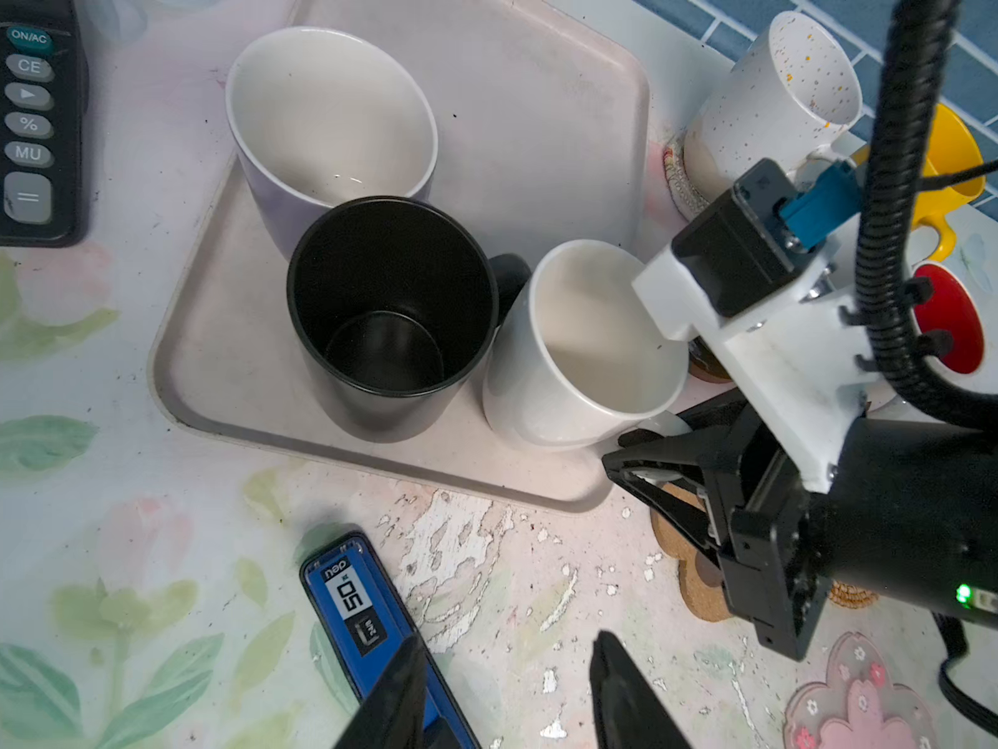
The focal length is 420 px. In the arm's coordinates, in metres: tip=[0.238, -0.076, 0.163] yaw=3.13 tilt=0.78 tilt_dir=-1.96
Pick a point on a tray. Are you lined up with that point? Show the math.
Tray: at (536, 92)
Where the gripper would land if it went straight down: (407, 574)
Error right in the picture ~ 0.086 m
Error up in the picture ~ 0.344 m
Picture right, in the arm's axes = (cos(yaw), sin(yaw)) = (cos(3.13), sin(3.13)) = (-1.000, 0.012)
Picture up, in the arm's axes = (-sin(yaw), cos(yaw)) = (-0.012, -1.000)
Move = error right * picture right + error up * picture up = 0.086 * (-1.000, 0.012) + 0.344 * (-0.012, -1.000) = (-0.090, -0.343) m
Goal = tip + move = (0.238, -0.076) + (-0.090, -0.343) = (0.148, -0.419) m
Length of the move = sqrt((-0.090)**2 + (-0.343)**2) = 0.355 m
Lined up (within 0.02 m)? 0.355 >= 0.02, so no
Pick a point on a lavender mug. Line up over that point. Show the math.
Lavender mug: at (329, 110)
Where the gripper would land if it went straight down: (407, 574)
Error right in the picture ~ -0.060 m
Error up in the picture ~ 0.227 m
Picture right, in the arm's axes = (cos(yaw), sin(yaw)) = (cos(3.13), sin(3.13)) = (-1.000, 0.012)
Picture up, in the arm's axes = (-sin(yaw), cos(yaw)) = (-0.012, -1.000)
Move = error right * picture right + error up * picture up = -0.060 * (-1.000, 0.012) + 0.227 * (-0.012, -1.000) = (0.057, -0.228) m
Goal = tip + move = (0.238, -0.076) + (0.057, -0.228) = (0.295, -0.304) m
Length of the move = sqrt(0.057**2 + (-0.228)**2) = 0.235 m
Lined up already (within 0.02 m)? 0.235 >= 0.02, so no
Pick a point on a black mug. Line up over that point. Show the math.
Black mug: at (399, 294)
Where the gripper would land if it went straight down: (407, 574)
Error right in the picture ~ -0.017 m
Error up in the picture ~ 0.140 m
Picture right, in the arm's axes = (cos(yaw), sin(yaw)) = (cos(3.13), sin(3.13)) = (-1.000, 0.012)
Picture up, in the arm's axes = (-sin(yaw), cos(yaw)) = (-0.012, -1.000)
Move = error right * picture right + error up * picture up = -0.017 * (-1.000, 0.012) + 0.140 * (-0.012, -1.000) = (0.015, -0.140) m
Goal = tip + move = (0.238, -0.076) + (0.015, -0.140) = (0.253, -0.216) m
Length of the move = sqrt(0.015**2 + (-0.140)**2) = 0.141 m
Lined up already (within 0.02 m)? 0.141 >= 0.02, so no
